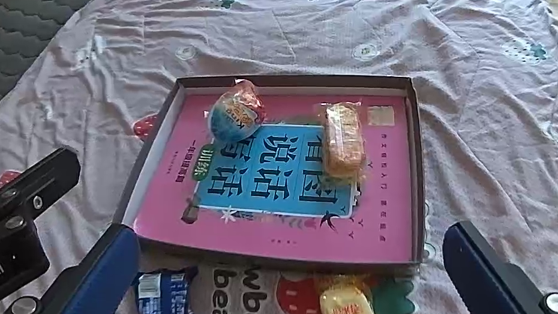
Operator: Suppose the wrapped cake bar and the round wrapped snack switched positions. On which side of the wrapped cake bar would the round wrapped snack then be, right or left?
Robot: right
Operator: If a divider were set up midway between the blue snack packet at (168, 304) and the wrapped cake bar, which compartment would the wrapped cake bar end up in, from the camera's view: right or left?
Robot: right
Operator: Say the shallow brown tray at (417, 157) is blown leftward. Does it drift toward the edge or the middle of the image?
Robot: the middle
